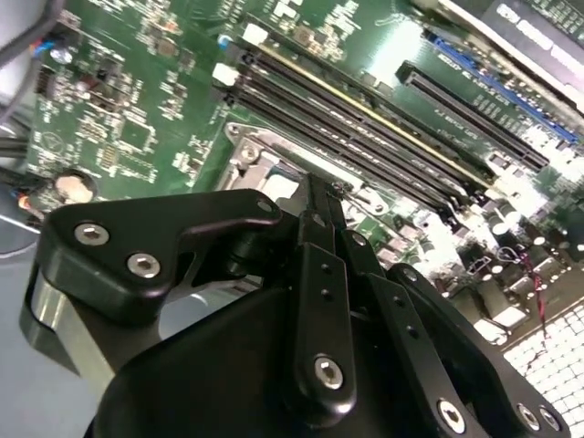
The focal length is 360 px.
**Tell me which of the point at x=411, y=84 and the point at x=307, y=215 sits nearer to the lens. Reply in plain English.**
That's the point at x=307, y=215.

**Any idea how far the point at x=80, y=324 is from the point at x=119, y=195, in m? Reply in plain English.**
Roughly 0.166 m in a straight line.

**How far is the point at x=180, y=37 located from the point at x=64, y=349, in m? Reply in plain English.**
It's about 0.142 m.

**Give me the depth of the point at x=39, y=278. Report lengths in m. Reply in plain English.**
I'd say 0.070 m.

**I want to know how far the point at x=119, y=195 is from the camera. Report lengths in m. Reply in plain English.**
The camera is 0.216 m from the point at x=119, y=195.

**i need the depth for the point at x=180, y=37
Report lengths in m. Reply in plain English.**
The depth is 0.165 m.

